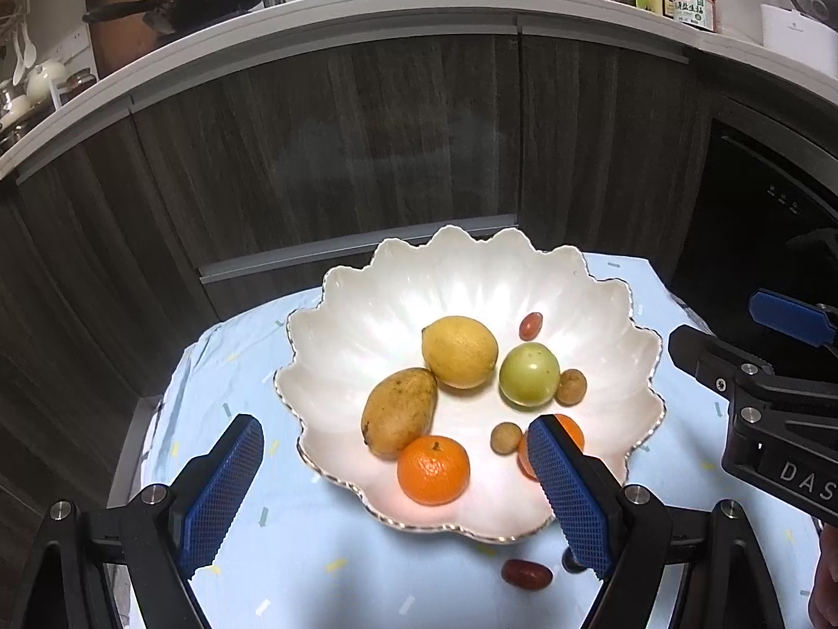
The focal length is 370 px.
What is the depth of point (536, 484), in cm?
22.4
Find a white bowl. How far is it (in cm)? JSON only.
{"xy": [363, 330], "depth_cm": 33.5}
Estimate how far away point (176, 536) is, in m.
0.06
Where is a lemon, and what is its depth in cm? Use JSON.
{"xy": [458, 344], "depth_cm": 26.8}
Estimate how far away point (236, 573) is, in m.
0.20
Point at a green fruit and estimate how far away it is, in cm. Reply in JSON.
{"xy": [528, 372], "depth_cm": 25.6}
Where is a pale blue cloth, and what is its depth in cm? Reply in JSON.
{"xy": [316, 599], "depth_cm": 18.9}
